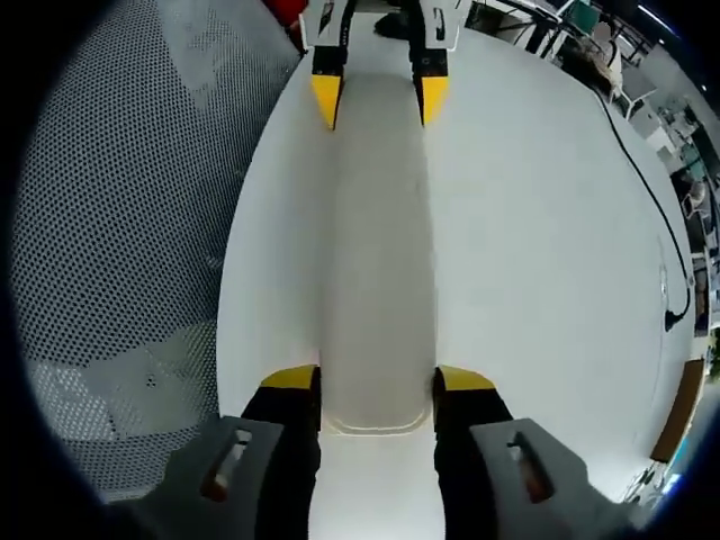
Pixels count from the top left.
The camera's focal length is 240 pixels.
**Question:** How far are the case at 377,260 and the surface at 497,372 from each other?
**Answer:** Around 11 cm, point to point.

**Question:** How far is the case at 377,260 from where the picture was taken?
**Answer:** Its depth is about 11 cm.

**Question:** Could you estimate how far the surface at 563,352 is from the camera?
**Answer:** Close to 13 cm.

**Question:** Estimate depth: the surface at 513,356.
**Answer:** 13 cm or so.

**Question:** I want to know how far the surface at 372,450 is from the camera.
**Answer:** About 12 cm.

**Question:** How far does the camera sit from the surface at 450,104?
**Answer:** It's roughly 18 cm from the lens.

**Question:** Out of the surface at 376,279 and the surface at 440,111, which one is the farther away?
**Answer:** The surface at 440,111 sits farther back.

